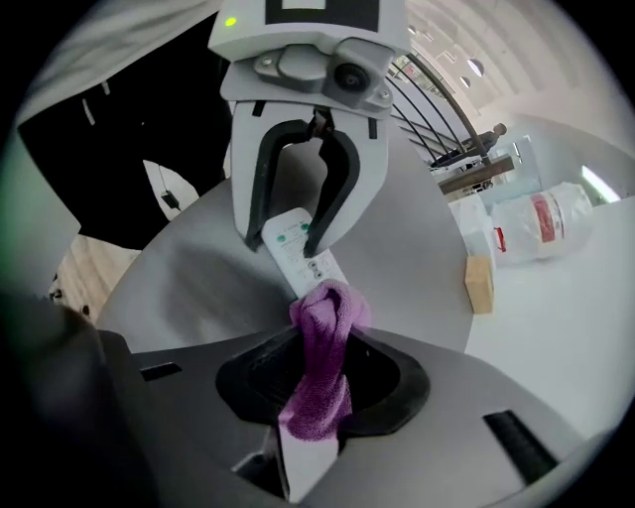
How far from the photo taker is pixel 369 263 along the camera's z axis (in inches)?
7.52

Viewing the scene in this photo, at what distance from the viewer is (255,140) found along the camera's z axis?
0.075m

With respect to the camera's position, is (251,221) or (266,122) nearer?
(266,122)

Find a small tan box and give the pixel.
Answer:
(478,284)

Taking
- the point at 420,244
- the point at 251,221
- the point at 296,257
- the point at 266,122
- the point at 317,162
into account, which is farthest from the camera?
the point at 420,244

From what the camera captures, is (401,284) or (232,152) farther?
(401,284)

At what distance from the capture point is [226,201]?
123 mm

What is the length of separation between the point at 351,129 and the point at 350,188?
0.126ft

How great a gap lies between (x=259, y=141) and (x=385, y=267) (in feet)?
0.668

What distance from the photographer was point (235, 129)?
69mm

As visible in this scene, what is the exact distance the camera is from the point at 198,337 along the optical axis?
0.315 ft

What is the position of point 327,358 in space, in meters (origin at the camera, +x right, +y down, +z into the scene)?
(0.003, 0.064, 0.078)

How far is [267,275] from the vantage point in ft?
0.434

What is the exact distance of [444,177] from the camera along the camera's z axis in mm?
1481

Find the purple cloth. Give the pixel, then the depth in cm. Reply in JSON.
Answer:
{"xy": [319, 382], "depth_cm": 7.3}

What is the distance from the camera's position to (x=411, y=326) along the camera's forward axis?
219mm

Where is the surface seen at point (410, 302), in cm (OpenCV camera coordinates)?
(14.8, 8.5, 22.3)

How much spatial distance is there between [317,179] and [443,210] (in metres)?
0.405

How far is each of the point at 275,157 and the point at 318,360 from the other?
134 millimetres
